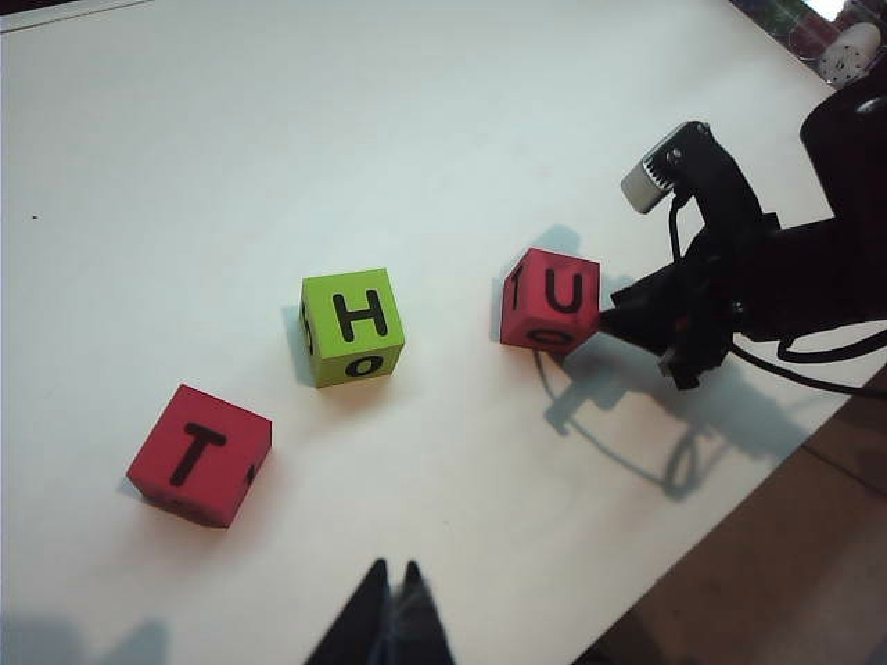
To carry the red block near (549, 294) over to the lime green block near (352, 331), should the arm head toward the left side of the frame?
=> Yes
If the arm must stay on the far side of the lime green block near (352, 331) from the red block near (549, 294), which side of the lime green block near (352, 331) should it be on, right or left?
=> Left
